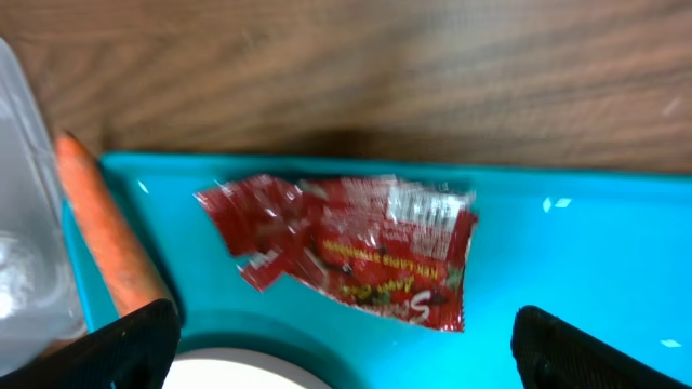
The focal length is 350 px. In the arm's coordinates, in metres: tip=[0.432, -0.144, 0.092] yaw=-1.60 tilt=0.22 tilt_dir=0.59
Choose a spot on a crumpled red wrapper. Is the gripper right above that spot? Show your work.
Crumpled red wrapper: at (346, 249)
Spot straight below the gripper: (366, 223)
Offset right in the image ≈ -0.009 m
Offset up in the image ≈ -0.013 m
Image right, in the arm's axes = (cos(yaw), sin(yaw)) = (cos(-1.60), sin(-1.60)) = (-0.029, -1.000)
Image up, in the arm's axes = (-sin(yaw), cos(yaw)) = (1.000, -0.029)
Move = offset right · image right + offset up · image up = -0.009 · (-0.029, -1.000) + (-0.013) · (1.000, -0.029) = (-0.013, 0.009) m
Target = tip + move = (0.432, -0.144) + (-0.013, 0.009) = (0.419, -0.135) m
Length of the move = √((-0.013)² + 0.009²) = 0.016 m
Lined up (within 0.02 m)? 0.016 < 0.02, so yes
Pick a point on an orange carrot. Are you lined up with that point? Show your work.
Orange carrot: at (103, 243)
Spot straight below the gripper: (366, 223)
Offset right in the image ≈ -0.136 m
Offset up in the image ≈ -0.017 m
Image right, in the arm's axes = (cos(yaw), sin(yaw)) = (cos(-1.60), sin(-1.60)) = (-0.029, -1.000)
Image up, in the arm's axes = (-sin(yaw), cos(yaw)) = (1.000, -0.029)
Move = offset right · image right + offset up · image up = -0.136 · (-0.029, -1.000) + (-0.017) · (1.000, -0.029) = (-0.013, 0.136) m
Target = tip + move = (0.432, -0.144) + (-0.013, 0.136) = (0.419, -0.008) m
Length of the move = √((-0.013)² + 0.136²) = 0.137 m
Lined up (within 0.02 m)? 0.137 ≥ 0.02, so no
